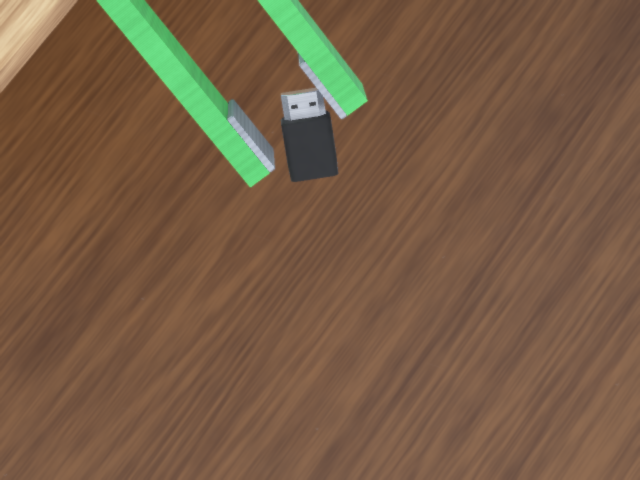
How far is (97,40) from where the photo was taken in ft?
4.893

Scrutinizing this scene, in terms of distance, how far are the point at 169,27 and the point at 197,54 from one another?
41 mm

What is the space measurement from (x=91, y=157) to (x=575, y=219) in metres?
0.498

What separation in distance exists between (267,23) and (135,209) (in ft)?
0.785

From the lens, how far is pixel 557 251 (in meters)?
1.478

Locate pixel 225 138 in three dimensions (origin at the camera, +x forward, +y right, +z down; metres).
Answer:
(0.477, -0.031, -0.033)

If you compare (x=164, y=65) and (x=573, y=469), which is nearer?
(x=164, y=65)

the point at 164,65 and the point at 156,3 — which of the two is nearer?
the point at 164,65

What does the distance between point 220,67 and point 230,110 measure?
1023 mm

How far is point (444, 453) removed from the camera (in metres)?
1.430

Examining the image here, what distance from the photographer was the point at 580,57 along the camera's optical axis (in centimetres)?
152.2

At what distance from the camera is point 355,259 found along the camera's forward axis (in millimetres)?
1463

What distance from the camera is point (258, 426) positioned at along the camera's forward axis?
4.671 ft

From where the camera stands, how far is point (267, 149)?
491mm

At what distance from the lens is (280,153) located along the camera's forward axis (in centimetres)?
148.0

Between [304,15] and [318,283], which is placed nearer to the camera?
[304,15]

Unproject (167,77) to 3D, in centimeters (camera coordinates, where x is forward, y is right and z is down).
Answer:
(46.9, -4.9, -5.3)
